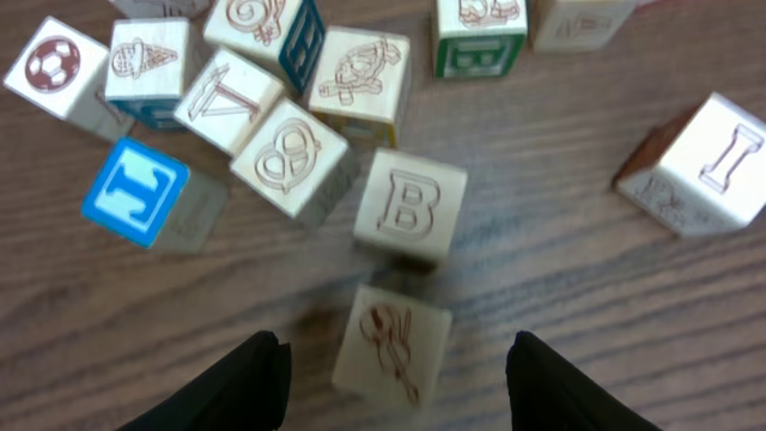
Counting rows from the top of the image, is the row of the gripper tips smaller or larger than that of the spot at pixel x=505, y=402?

smaller

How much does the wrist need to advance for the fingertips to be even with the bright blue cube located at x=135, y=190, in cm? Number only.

4.9

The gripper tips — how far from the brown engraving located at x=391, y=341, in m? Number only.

0.023

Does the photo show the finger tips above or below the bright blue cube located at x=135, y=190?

below

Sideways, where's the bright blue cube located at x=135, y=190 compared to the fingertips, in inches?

left by 3.3

